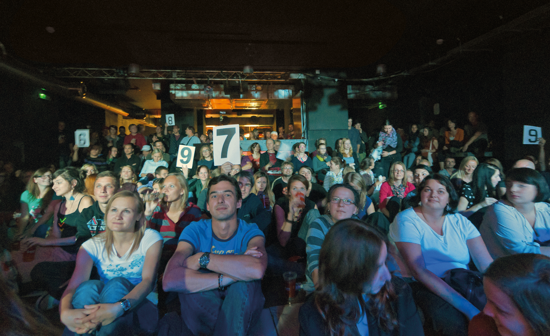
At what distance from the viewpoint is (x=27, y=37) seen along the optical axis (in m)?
6.75

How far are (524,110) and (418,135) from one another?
7.46ft

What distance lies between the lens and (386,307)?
1280 mm

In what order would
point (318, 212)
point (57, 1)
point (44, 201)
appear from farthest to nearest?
point (57, 1), point (44, 201), point (318, 212)

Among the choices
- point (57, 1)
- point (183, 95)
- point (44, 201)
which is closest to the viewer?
point (44, 201)

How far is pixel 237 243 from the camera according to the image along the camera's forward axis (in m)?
2.08

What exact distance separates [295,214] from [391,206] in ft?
4.80

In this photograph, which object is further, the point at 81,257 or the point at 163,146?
the point at 163,146

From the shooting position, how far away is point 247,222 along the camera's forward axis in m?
3.17

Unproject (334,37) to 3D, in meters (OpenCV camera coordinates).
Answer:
(1.55, -3.40, 7.29)

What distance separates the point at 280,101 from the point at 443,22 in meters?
7.21

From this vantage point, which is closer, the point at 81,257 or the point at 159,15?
the point at 81,257

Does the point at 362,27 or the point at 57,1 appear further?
the point at 362,27

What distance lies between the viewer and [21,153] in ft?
25.7

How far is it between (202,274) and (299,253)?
139cm

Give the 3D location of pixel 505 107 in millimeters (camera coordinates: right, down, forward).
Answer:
(5711, -1499, 6922)

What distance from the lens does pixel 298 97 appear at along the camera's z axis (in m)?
10.7

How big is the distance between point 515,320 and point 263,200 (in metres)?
3.05

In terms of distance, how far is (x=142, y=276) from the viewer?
1899 mm

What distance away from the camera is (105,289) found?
1702mm

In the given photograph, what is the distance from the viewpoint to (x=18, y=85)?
25.7 feet

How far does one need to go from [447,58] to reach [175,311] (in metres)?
8.88

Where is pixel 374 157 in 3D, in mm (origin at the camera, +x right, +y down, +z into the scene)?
(2492, -261, 7023)
